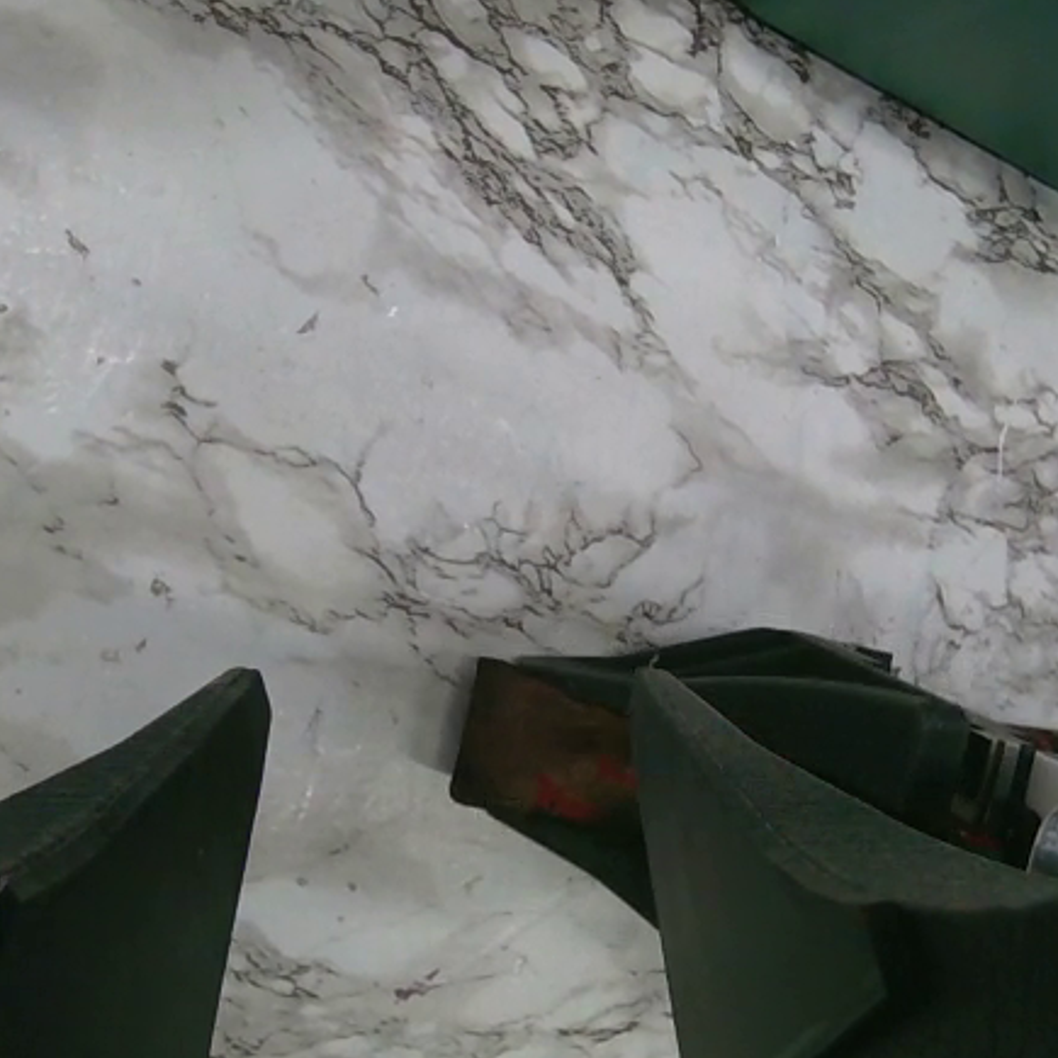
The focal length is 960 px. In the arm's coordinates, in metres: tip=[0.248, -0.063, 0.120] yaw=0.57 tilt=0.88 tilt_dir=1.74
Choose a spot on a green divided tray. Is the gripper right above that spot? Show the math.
Green divided tray: pixel (1054, 71)
Going straight down, the gripper lands at: (284, 610)
Error right in the picture: about 0.207 m
Error up in the picture: about 0.151 m
Picture right, in the arm's axes = (cos(yaw), sin(yaw)) = (cos(0.57), sin(0.57)) = (0.842, 0.540)
Picture up, in the arm's axes = (-sin(yaw), cos(yaw)) = (-0.540, 0.842)
Move = error right * picture right + error up * picture up = 0.207 * (0.842, 0.540) + 0.151 * (-0.540, 0.842) = (0.093, 0.239) m
Goal = tip + move = (0.248, -0.063) + (0.093, 0.239) = (0.341, 0.176) m
Length of the move = sqrt(0.093^2 + 0.239^2) = 0.256 m
Lined up (within 0.02 m)? 0.256 >= 0.02, so no
